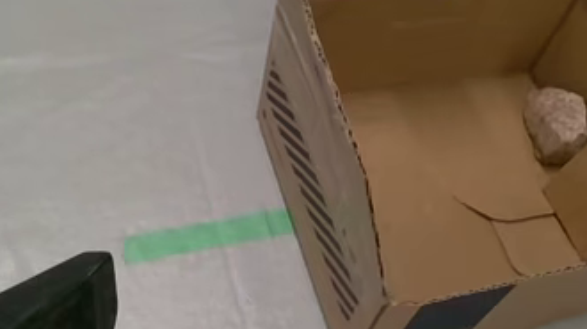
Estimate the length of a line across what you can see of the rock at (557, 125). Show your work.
Physical span: about 4.0 cm
Endpoints: (529, 129), (585, 122)
Span in pixels = sqrt((585 - 529)^2 + (129 - 122)^2) = 56 px
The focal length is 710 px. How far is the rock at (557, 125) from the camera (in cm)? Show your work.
Distance from the camera = focal length * physical span / span in pixels = 710 * 4.0 / 56 = 50.7 cm
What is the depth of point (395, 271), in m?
0.45
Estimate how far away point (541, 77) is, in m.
0.55
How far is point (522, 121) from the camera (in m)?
0.54
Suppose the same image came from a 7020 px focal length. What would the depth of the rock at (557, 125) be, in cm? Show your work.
Distance from the camera = focal length * physical span / span in pixels = 7020 * 4.0 / 56 = 501.4 cm
